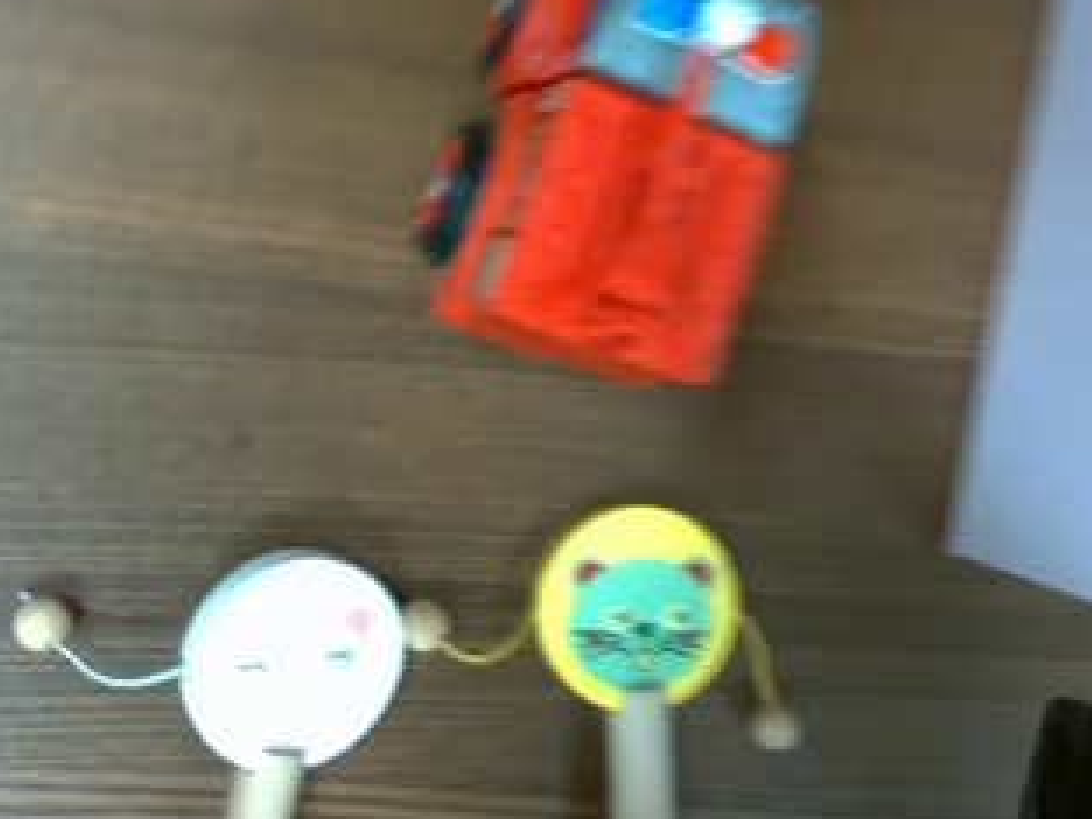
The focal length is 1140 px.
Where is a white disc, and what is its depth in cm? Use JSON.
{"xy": [295, 645], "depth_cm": 24.7}
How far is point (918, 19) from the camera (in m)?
0.291
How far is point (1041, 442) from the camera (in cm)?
27.3
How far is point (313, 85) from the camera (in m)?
0.258
